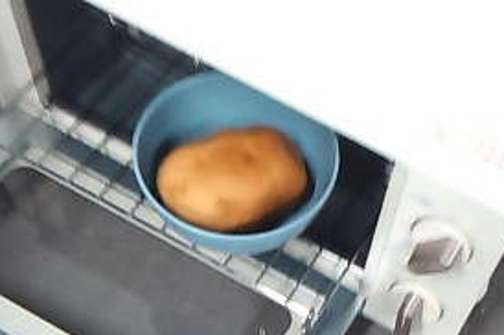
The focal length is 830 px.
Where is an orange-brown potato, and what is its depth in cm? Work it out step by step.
Pixel: (230, 177)
Opposite edges: (166, 206), (302, 155)
Apparent span = sqrt((302 - 166)^2 + (206 - 155)^2) = 145 px
True span ≈ 8.5 cm
Depth = focal length * true span / apparent span = 830 * 8.5 / 145 = 48.7 cm
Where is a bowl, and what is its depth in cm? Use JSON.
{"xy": [160, 146], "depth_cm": 50.5}
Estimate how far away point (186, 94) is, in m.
0.506
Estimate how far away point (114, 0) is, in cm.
43.5
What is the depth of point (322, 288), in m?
0.560
